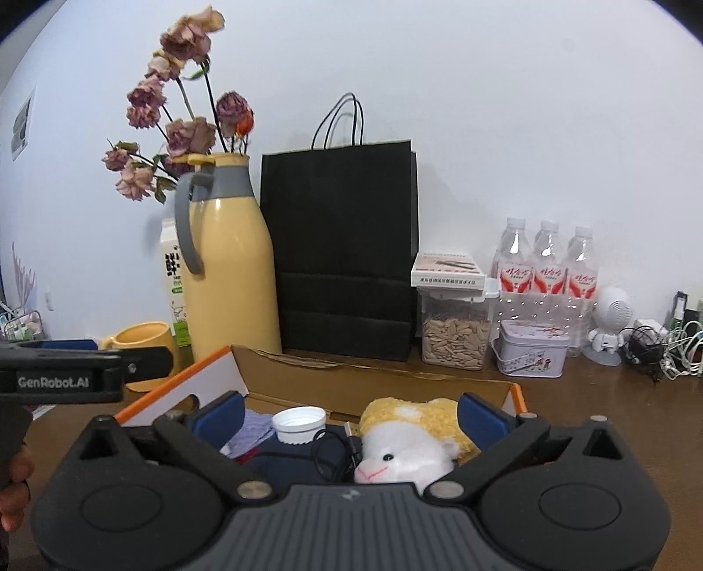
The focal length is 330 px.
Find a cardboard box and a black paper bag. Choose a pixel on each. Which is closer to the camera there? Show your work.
Cardboard box: pixel (274, 383), depth ≈ 37.9 cm
Black paper bag: pixel (340, 211), depth ≈ 47.0 cm
Compare the depths: 37.9 < 47.0
Answer: cardboard box
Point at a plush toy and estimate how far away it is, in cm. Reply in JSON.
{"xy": [416, 442], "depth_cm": 19.5}
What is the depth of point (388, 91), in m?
0.479
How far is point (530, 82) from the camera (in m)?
0.398
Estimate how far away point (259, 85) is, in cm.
53.0
